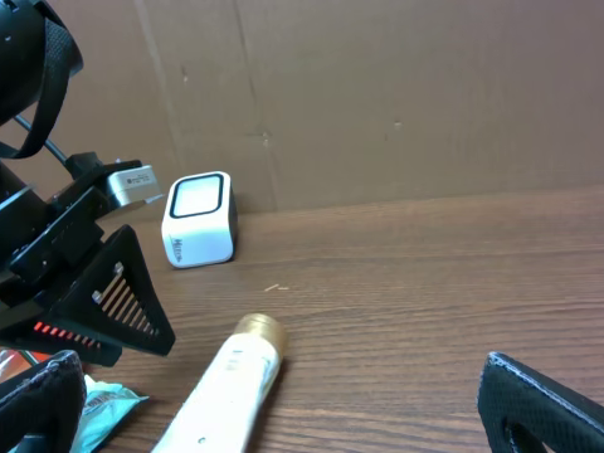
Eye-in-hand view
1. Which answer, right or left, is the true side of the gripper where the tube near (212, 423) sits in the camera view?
left
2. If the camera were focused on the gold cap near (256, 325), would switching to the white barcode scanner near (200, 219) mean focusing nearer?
no
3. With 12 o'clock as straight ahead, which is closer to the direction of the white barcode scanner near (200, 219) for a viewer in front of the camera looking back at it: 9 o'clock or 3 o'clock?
3 o'clock
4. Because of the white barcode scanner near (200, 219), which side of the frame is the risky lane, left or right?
left
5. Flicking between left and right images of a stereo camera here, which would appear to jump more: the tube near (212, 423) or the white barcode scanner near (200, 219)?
the tube
